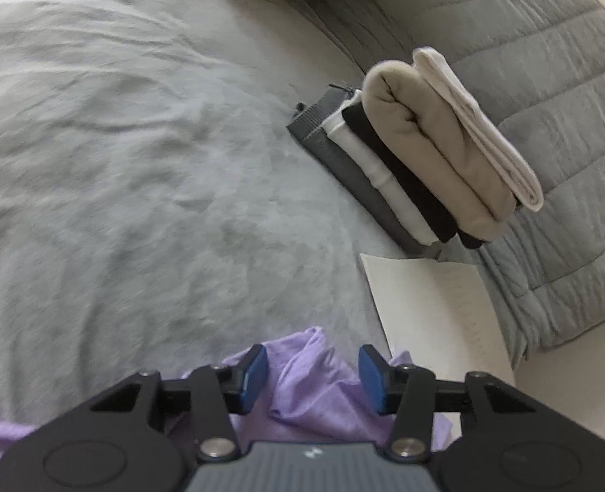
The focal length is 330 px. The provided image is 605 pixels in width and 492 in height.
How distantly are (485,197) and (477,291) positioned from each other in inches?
8.57

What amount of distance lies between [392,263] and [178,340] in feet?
0.69

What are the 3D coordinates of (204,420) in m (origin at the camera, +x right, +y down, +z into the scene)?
(-0.024, 0.041, 0.066)

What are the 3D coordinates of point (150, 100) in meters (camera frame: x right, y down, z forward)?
(-0.112, -0.109, 0.205)

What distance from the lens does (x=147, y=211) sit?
0.16 meters

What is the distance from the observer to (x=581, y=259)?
15.88 inches

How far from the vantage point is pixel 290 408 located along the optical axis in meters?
0.14

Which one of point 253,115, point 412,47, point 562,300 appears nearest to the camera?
point 253,115

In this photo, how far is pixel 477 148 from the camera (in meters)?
0.25

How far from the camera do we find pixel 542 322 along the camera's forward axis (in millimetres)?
446

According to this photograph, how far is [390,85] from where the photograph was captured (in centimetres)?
24.5

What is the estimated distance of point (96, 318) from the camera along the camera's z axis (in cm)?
11.5

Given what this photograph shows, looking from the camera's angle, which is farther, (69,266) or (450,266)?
(450,266)

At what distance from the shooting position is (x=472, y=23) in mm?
481

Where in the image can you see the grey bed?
[142, 186]

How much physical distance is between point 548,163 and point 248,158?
49.8 cm

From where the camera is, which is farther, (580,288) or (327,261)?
(580,288)

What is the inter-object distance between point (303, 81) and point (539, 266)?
482mm
